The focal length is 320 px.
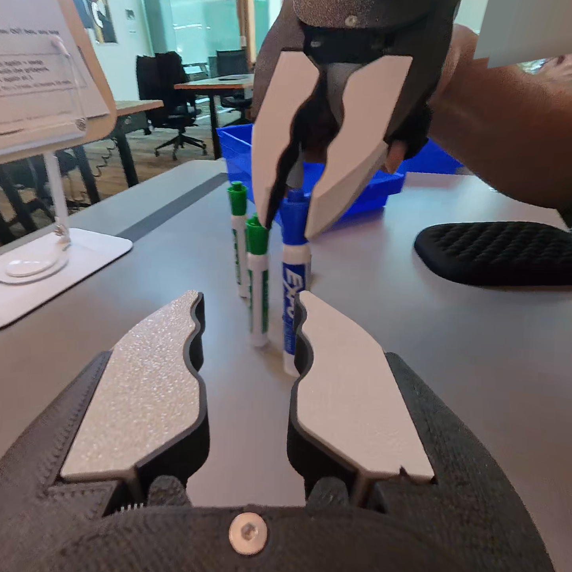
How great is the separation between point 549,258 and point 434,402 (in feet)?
1.293

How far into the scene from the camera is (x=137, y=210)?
1.877 feet

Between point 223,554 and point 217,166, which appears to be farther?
point 217,166

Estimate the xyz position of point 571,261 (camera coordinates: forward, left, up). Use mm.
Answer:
(379, -297, 22)

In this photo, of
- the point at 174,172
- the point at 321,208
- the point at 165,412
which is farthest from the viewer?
the point at 174,172

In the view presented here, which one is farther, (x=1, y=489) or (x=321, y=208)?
(x=321, y=208)

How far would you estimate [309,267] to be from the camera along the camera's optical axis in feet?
0.635

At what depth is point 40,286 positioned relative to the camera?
36.3 centimetres

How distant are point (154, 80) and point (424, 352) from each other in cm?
408.9

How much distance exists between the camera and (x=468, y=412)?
0.792ft

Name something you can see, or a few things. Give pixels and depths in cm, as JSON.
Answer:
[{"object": "counter", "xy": [446, 347], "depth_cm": 29.7}]

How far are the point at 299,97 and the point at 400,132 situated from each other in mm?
55

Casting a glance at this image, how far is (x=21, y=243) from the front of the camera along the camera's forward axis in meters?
0.464

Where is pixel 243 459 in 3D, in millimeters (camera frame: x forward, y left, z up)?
(202, 30, -118)

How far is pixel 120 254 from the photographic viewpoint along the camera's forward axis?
42.8 cm

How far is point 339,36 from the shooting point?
18.1cm

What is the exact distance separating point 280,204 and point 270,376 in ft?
0.483

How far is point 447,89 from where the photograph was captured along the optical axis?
27.7 centimetres
